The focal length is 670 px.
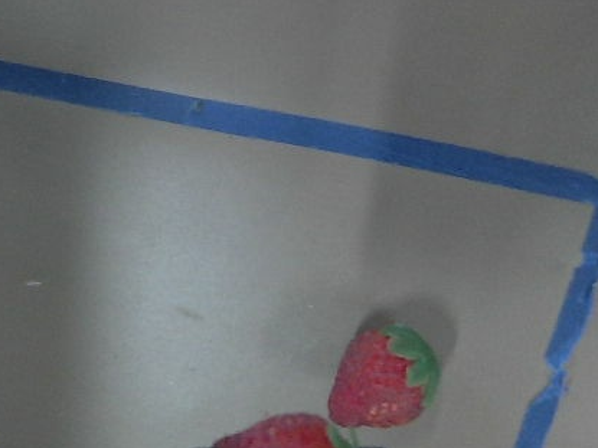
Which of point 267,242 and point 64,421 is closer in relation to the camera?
point 267,242

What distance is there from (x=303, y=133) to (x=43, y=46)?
9.2cm

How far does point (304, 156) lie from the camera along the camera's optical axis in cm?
22.4

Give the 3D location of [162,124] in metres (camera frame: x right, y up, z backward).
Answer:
(-0.046, 0.034, -0.224)

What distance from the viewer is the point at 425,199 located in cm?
22.6

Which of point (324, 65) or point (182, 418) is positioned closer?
point (324, 65)

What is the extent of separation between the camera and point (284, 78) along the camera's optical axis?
219 millimetres

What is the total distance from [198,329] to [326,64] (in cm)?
10.2

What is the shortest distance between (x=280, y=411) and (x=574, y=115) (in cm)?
14.1

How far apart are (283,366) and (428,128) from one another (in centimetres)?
9.7

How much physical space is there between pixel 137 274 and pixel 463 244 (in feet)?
0.371

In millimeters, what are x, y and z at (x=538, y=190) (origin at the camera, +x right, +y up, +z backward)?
(77, 10, -224)

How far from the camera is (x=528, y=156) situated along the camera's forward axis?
222 millimetres

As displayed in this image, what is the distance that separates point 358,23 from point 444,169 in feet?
0.177

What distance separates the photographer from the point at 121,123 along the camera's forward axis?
22.5cm

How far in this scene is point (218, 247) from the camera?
23.3 cm

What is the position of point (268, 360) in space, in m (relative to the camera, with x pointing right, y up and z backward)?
(-0.011, -0.050, -0.241)

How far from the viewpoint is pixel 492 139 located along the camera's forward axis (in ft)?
0.724

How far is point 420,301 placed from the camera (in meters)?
0.234

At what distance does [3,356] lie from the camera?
247 mm
